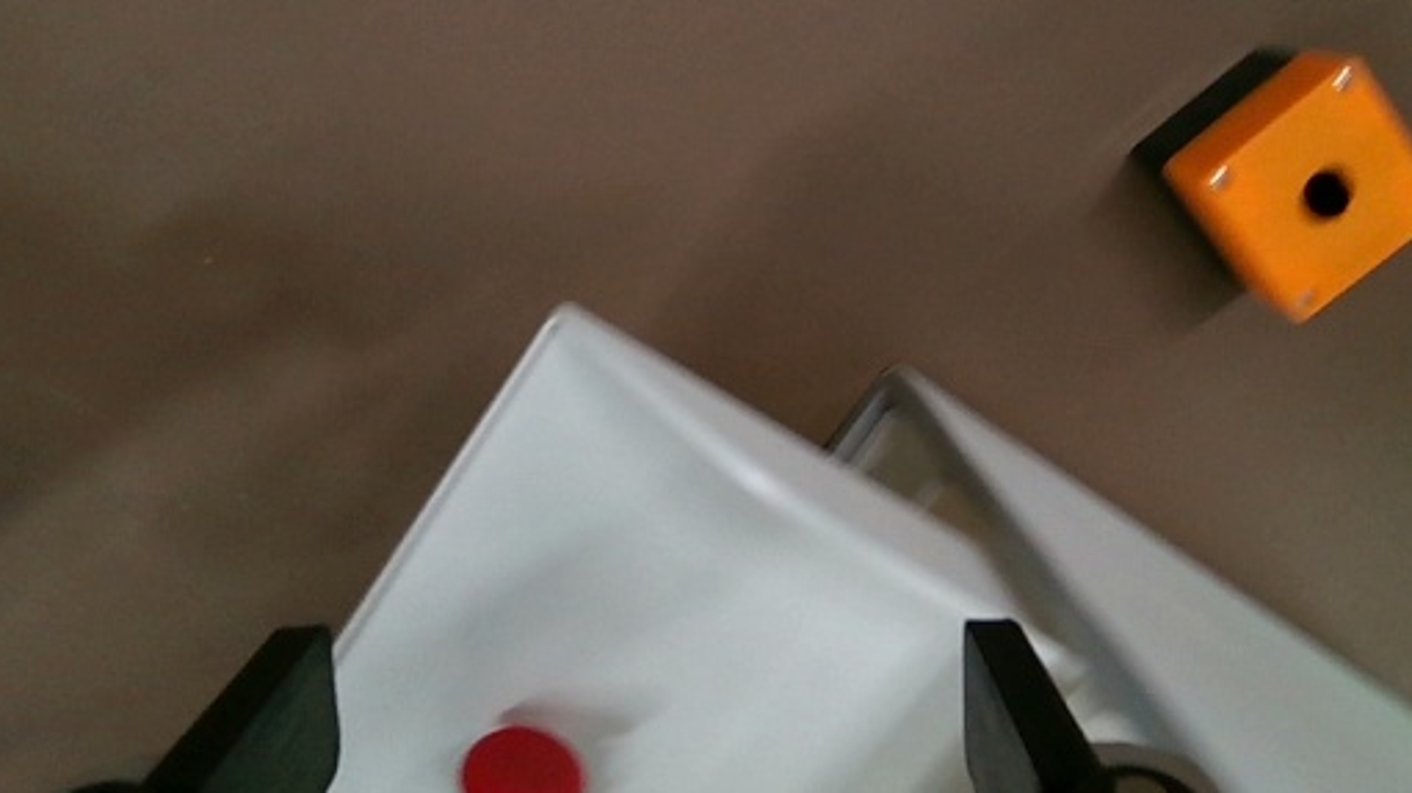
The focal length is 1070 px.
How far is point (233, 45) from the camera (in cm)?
42.9
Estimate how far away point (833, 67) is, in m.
0.450
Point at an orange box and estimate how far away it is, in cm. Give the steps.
Position in the image: (1305, 183)
Edges: (1220, 249), (1395, 114)
Apparent span = sqrt((1395 - 1220)^2 + (249 - 114)^2) = 221 px
Physical span: about 8.2 cm
Distance from the camera = focal length * physical span / apparent span = 1070 * 8.2 / 221 = 39.7 cm
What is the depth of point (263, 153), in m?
0.441
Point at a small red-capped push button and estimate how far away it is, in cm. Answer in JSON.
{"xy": [520, 772], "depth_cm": 32.7}
